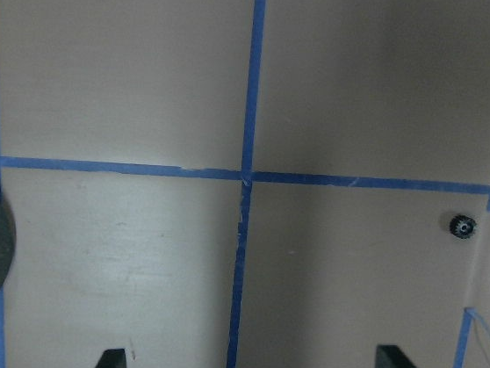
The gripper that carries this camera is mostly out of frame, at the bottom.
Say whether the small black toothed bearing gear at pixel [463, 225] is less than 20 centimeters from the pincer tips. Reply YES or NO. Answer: NO
